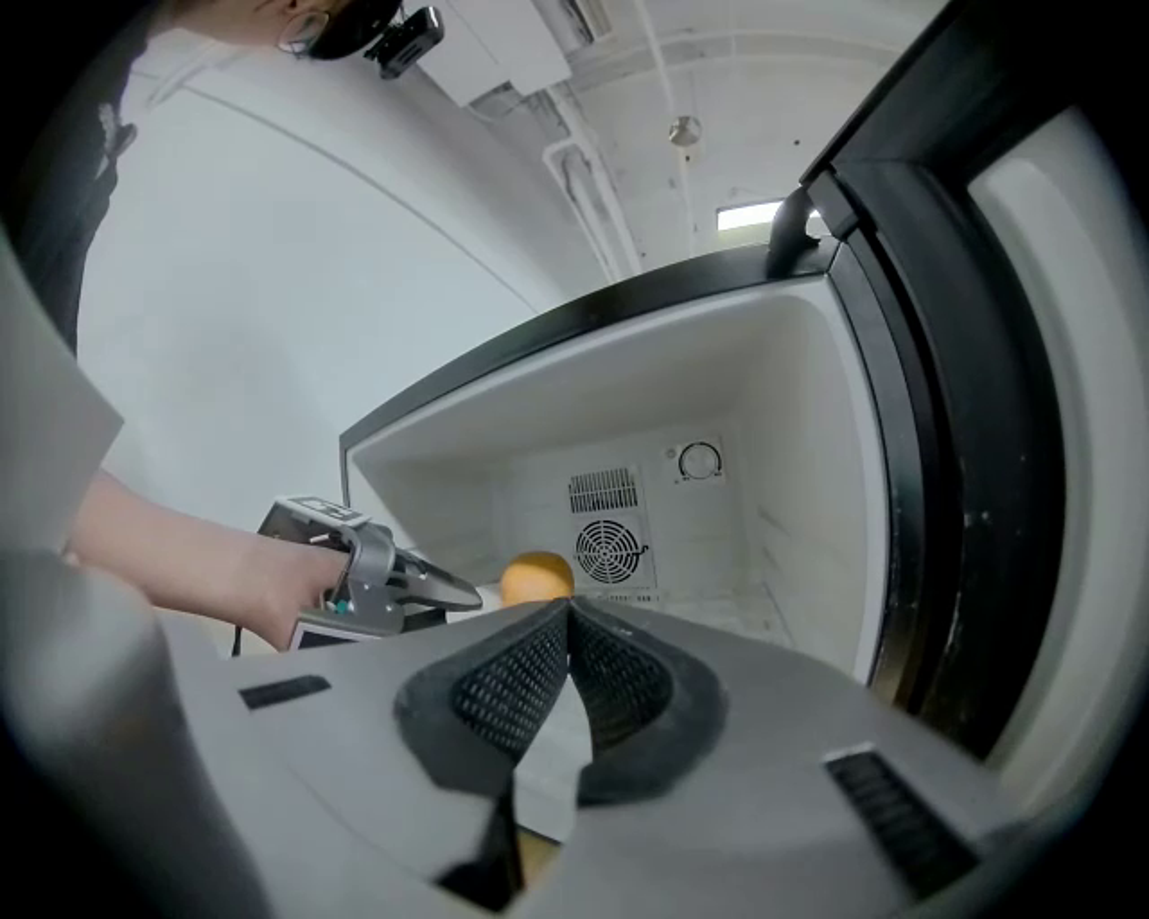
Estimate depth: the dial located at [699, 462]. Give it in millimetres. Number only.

269

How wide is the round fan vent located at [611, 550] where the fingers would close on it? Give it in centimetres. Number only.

8.0

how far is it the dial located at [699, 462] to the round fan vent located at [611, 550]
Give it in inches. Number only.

5.6

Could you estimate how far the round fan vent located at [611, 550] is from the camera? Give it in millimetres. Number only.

312

